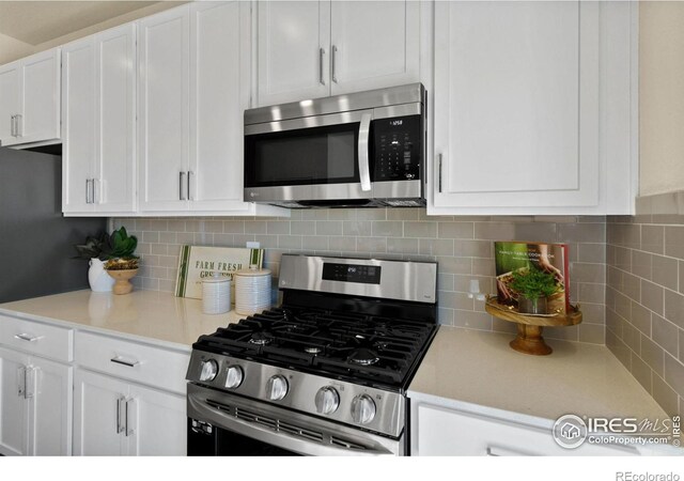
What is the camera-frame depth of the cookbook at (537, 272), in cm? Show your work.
Edge pixels: (495, 277), (569, 277)
Actual size across the view ≈ 27.0 cm
Apparent size = 569 - 495 = 74 px
Focal length ≈ 350 px
Depth = focal length × actual size / apparent size = 350 × 27.0 / 74 = 127.7 cm
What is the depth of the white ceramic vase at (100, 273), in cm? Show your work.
Edge pixels: (98, 258), (98, 292)
Actual size across the view ≈ 22.1 cm
Apparent size = 292 - 258 = 34 px
Depth = focal length × actual size / apparent size = 350 × 22.1 / 34 = 227.5 cm
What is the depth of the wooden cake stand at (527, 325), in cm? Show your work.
Edge pixels: (485, 310), (582, 320)
Actual size across the view ≈ 34.8 cm
Apparent size = √((582 - 485)² + (320 - 310)²) = 98 px
Depth = focal length × actual size / apparent size = 350 × 34.8 / 98 = 124.3 cm
